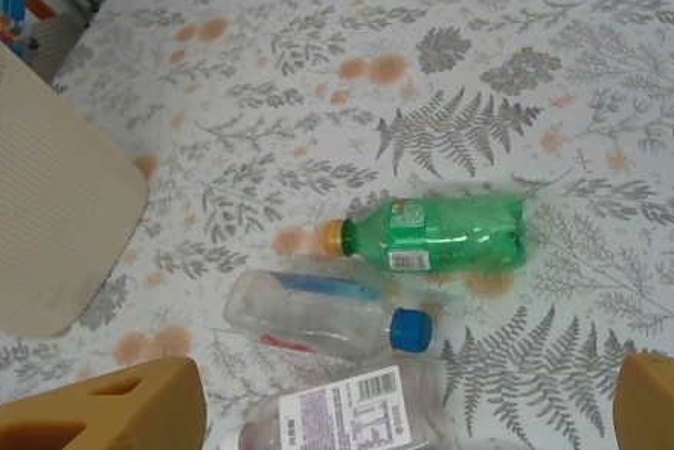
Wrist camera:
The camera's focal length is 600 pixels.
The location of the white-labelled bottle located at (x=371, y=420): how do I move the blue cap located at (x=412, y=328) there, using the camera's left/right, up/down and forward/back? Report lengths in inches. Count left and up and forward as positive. +1.1, -2.2, -0.9
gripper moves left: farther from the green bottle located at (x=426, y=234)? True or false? True
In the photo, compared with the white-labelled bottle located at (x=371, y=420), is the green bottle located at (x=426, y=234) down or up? up
